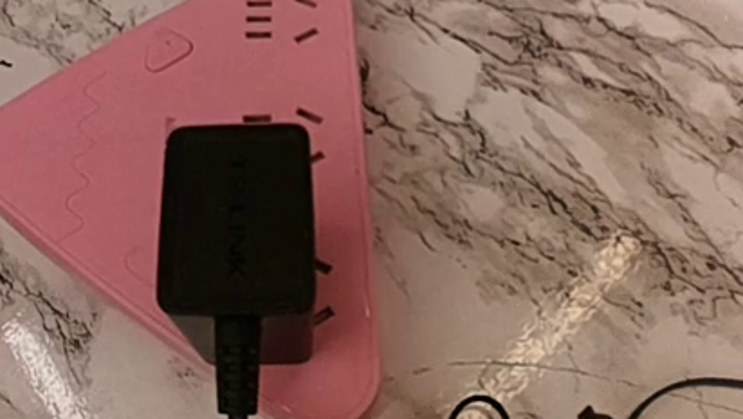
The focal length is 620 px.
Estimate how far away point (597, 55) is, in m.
0.200
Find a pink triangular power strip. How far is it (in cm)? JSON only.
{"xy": [64, 159], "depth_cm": 15.9}
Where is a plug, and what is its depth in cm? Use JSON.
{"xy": [237, 226], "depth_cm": 10.2}
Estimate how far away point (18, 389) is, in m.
0.176
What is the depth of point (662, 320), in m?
0.157
